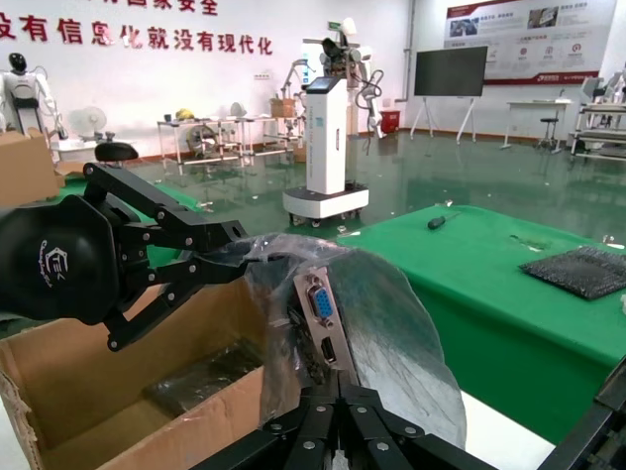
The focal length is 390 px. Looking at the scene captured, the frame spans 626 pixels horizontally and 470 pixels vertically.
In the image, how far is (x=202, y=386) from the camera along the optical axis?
1.752 ft

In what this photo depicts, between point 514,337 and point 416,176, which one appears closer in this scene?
point 514,337

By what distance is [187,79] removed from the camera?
5.657m

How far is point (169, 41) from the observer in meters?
5.410

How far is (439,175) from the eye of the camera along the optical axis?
4936mm

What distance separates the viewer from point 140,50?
5249 millimetres

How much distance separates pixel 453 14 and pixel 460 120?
178.2 centimetres

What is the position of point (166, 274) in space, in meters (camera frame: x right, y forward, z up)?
(-0.088, 0.235, -0.024)

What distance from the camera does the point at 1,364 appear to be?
0.396m

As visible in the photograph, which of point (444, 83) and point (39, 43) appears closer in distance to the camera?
point (39, 43)

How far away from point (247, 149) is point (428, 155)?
9.343 feet

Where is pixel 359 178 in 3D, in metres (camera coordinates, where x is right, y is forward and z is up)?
(0.565, 4.789, 0.687)

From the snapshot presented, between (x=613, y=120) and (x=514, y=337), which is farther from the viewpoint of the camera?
(x=613, y=120)

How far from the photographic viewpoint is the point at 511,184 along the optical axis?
4.456 meters

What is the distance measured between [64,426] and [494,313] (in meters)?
0.749

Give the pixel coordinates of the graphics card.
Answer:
(319, 307)

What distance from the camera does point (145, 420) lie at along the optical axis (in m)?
0.506

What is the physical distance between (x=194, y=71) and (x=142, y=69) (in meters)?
0.722
